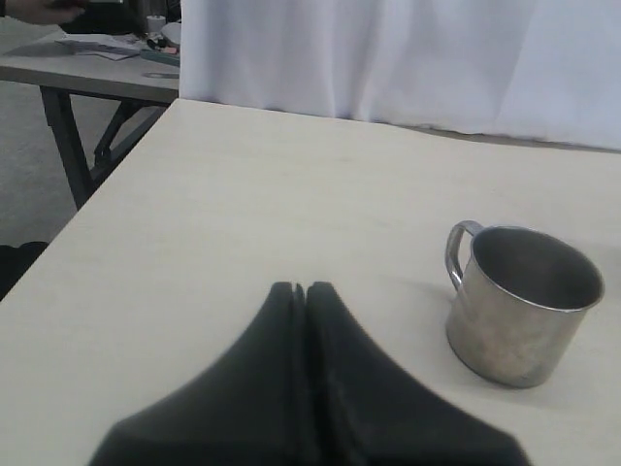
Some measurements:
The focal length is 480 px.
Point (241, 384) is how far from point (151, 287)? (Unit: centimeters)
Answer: 32.3 cm
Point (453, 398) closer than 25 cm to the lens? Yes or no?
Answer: No
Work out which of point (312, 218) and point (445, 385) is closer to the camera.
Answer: Point (445, 385)
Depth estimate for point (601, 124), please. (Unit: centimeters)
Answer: 64.2 cm
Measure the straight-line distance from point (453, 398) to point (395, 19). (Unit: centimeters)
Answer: 44.8 cm
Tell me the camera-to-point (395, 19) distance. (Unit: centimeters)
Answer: 58.7 cm
